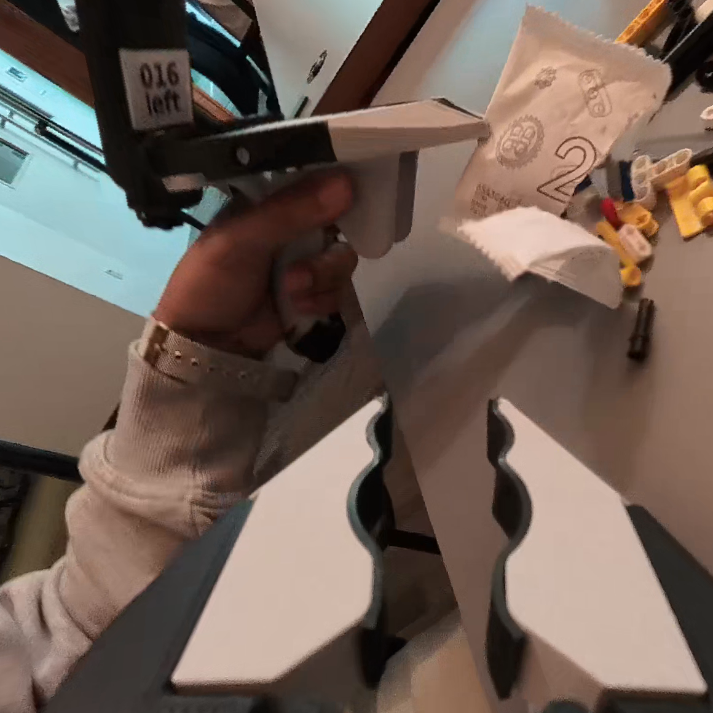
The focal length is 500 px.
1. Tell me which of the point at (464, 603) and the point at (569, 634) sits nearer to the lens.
The point at (569, 634).
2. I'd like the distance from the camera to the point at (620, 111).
7.6 inches.
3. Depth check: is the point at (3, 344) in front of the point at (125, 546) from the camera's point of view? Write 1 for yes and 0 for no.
0
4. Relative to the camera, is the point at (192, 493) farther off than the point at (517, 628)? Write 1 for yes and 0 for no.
1
